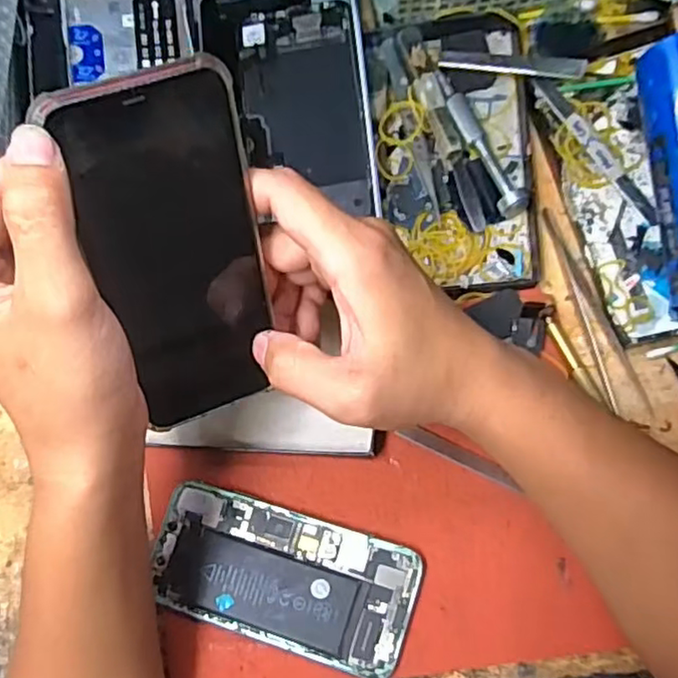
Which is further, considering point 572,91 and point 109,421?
point 572,91

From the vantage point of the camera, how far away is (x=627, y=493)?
0.283 m

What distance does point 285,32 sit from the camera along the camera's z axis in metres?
0.428

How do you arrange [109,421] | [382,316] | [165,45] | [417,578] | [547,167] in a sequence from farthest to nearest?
[547,167]
[165,45]
[417,578]
[382,316]
[109,421]

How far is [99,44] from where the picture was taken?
1.237 ft

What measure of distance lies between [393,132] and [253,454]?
217mm

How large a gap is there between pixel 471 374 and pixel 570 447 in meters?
0.054

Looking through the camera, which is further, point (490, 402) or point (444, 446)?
point (444, 446)

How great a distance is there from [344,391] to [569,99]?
0.263 metres

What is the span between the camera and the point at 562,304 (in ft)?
1.298

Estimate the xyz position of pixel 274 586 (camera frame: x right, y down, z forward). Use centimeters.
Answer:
(-3.6, 14.0, 33.9)

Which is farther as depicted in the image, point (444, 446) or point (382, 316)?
point (444, 446)

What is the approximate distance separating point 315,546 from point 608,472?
0.506 feet

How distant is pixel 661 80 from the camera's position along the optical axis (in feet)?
1.206

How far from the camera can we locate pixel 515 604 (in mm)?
336

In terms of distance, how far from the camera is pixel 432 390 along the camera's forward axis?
280mm

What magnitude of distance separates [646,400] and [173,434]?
0.885 feet

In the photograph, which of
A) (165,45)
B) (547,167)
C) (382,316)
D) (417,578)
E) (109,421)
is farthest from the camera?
(547,167)

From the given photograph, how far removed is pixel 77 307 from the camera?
0.221 m

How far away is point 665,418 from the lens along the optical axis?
1.212 ft

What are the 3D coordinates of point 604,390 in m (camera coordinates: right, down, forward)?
(0.146, 0.033, 0.373)

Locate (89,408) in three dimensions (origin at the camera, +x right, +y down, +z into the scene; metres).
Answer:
(-0.094, 0.027, 0.231)

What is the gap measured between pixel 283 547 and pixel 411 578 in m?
0.073
